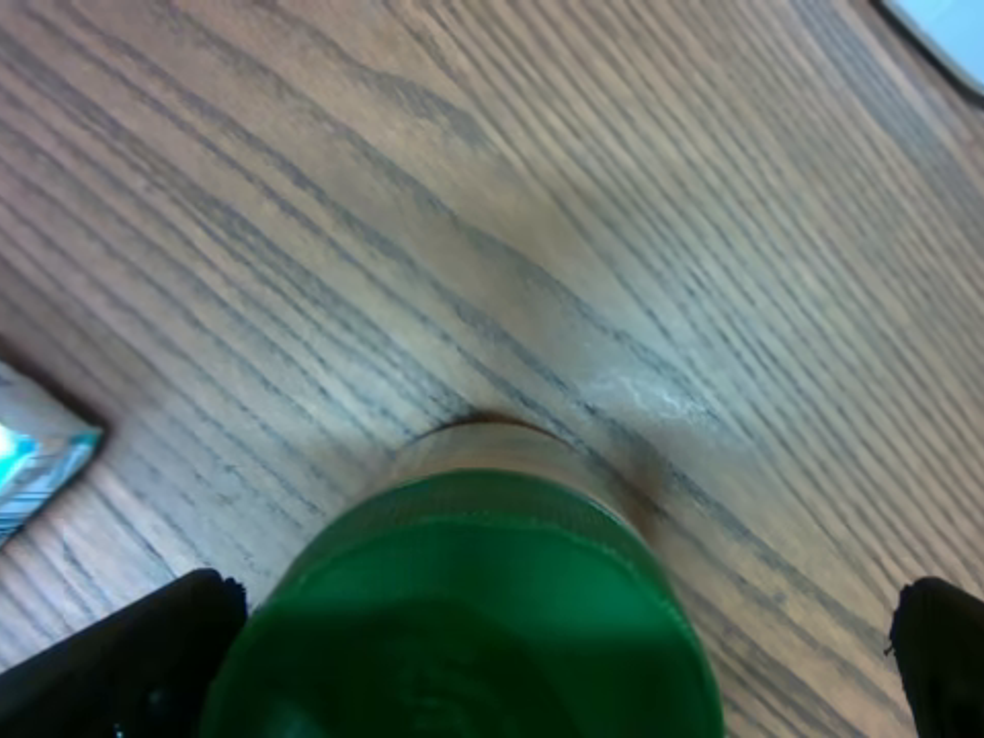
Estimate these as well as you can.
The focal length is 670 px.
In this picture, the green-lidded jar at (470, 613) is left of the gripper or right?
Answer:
left
